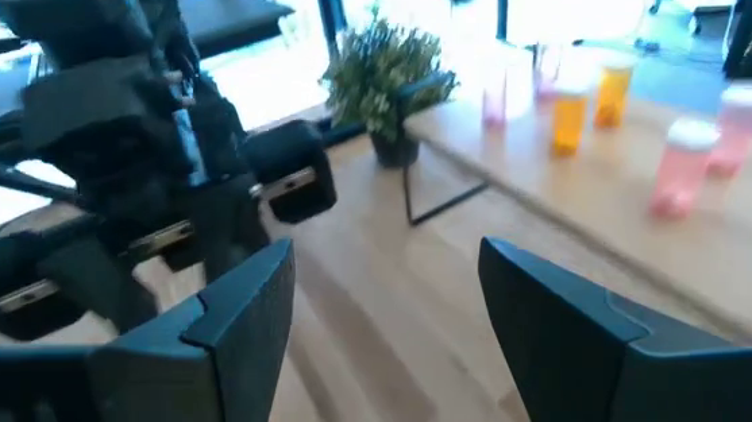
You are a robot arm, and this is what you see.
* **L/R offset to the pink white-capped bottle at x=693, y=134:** 20.0 cm to the right
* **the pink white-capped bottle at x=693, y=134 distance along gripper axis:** 16.8 cm
